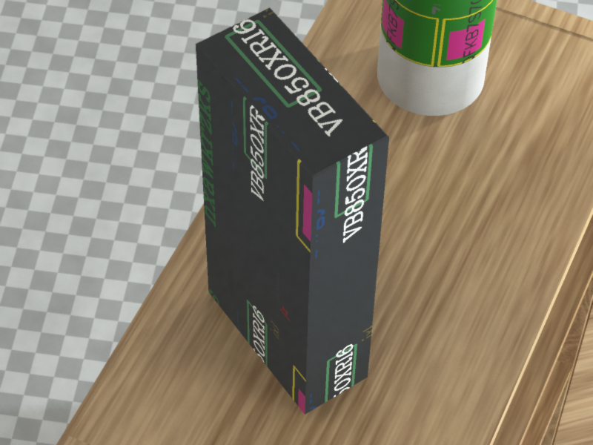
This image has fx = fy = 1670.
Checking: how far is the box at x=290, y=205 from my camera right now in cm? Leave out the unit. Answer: 69.0
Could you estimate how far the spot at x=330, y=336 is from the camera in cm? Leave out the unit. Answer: 76.2
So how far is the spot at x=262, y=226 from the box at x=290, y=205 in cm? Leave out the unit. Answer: 4.3
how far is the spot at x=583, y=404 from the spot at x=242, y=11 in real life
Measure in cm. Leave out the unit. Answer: 58.3
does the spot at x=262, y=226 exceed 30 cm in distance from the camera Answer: yes
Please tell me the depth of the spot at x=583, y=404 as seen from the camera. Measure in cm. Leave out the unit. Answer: 127.3
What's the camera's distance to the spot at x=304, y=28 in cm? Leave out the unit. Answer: 164.2
